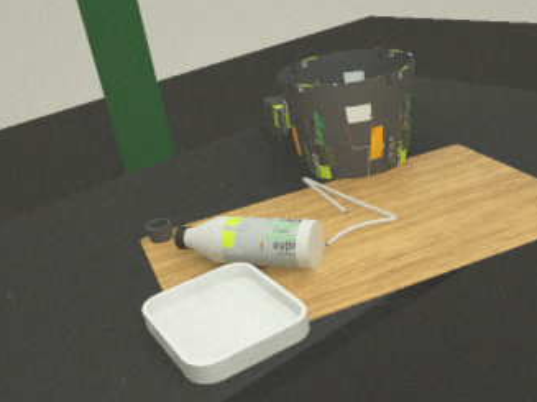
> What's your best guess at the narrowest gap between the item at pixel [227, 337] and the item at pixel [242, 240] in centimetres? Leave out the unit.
1
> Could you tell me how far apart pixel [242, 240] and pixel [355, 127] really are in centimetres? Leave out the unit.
29
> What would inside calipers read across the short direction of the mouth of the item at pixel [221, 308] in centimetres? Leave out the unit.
13
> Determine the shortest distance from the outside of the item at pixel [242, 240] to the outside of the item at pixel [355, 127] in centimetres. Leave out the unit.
22
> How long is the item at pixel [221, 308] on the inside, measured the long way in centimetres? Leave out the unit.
15
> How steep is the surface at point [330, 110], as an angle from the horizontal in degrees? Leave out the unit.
86
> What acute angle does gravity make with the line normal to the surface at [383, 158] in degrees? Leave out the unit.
83
